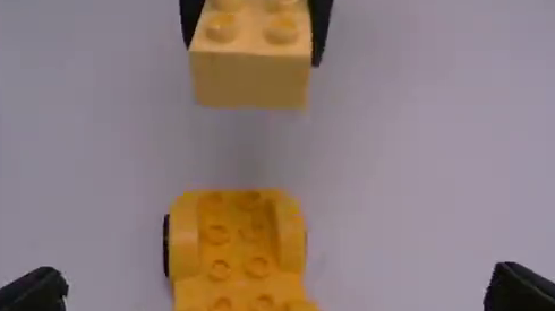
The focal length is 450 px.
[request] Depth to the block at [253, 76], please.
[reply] Around 117mm
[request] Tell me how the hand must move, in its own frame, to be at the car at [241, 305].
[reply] 14mm left / 60mm down / 51mm forward
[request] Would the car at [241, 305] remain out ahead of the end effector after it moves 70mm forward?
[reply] No
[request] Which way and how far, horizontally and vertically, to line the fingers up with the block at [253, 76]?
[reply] 7mm left / 34mm up
